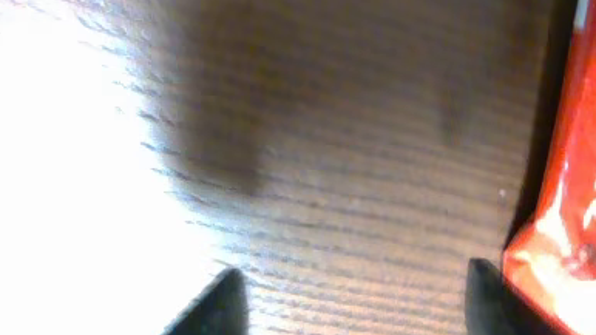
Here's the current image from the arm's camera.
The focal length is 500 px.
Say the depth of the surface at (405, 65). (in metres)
0.112 m
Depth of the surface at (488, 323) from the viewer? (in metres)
0.079 m
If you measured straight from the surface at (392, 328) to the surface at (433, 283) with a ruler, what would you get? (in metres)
0.017 m
